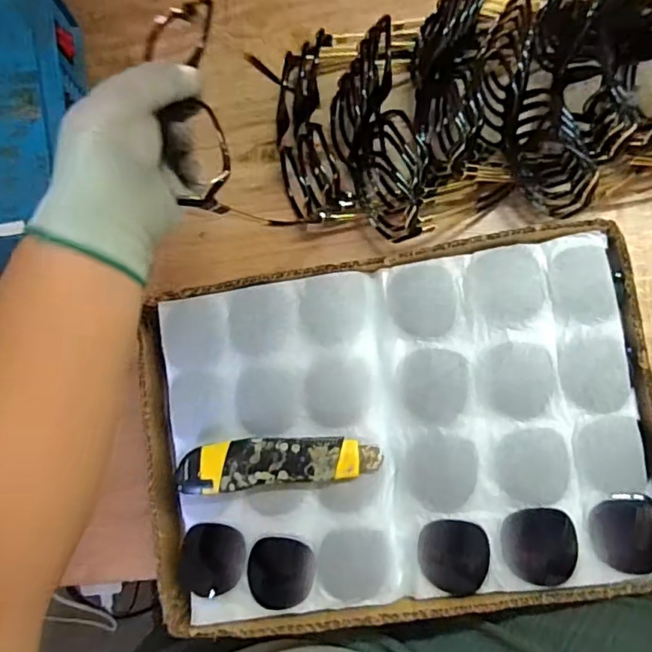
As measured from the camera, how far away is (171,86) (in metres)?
0.358

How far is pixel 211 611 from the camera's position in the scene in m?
0.456

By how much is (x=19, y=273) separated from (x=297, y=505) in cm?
26.2

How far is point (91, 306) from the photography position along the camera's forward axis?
13.11 inches

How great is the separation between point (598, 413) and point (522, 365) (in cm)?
6.8

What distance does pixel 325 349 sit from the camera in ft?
1.490

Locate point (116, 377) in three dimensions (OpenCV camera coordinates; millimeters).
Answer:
(-126, 32, 350)

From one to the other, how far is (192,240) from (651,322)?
407mm

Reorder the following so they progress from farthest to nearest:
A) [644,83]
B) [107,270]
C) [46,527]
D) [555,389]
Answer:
[644,83] → [555,389] → [107,270] → [46,527]

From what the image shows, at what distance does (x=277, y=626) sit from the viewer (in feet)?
1.443

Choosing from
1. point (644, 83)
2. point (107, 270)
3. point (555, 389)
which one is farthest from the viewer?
point (644, 83)

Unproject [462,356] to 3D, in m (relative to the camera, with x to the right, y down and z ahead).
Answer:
(0.108, 0.024, 0.442)

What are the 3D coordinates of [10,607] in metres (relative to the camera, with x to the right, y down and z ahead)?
(-0.157, 0.141, 0.284)

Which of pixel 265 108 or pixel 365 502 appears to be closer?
pixel 365 502

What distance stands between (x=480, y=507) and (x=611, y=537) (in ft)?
0.396

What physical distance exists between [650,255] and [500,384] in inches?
6.86

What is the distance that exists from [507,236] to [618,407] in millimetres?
156

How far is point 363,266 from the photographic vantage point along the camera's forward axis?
18.39 inches

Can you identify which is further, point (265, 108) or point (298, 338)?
point (265, 108)

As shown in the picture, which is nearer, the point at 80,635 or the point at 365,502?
the point at 365,502

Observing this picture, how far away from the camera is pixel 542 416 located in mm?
425

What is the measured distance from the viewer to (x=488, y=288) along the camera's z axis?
1.448ft

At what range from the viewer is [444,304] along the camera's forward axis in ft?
1.471
